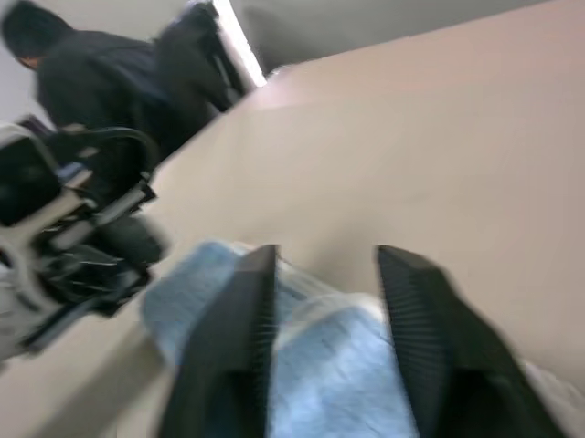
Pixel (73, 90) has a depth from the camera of 33.3 in.
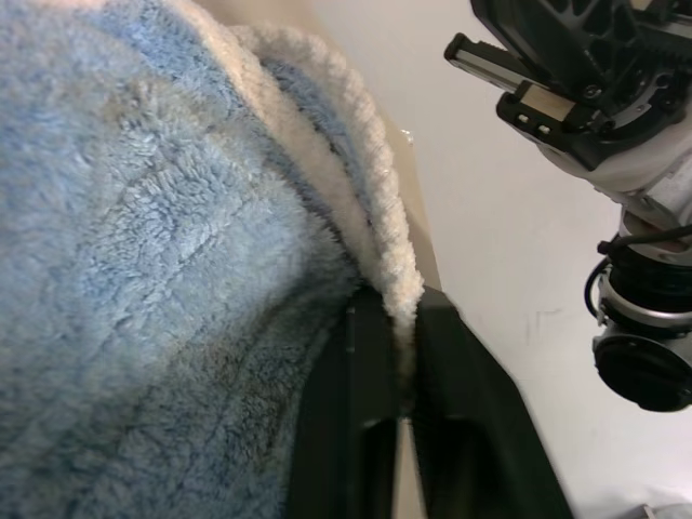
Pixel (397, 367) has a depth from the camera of 2.9 in.
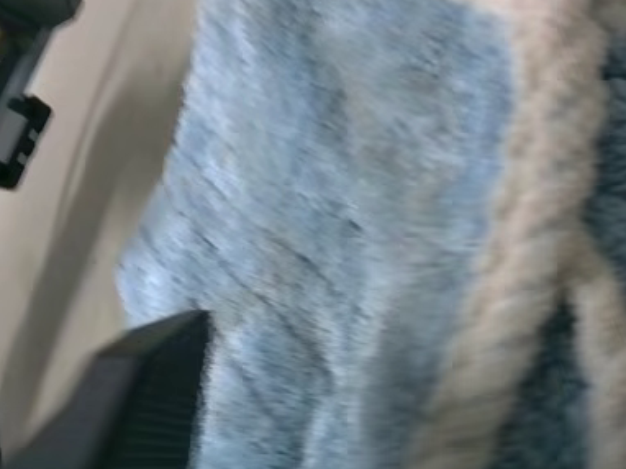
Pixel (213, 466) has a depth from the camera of 4.5 in.
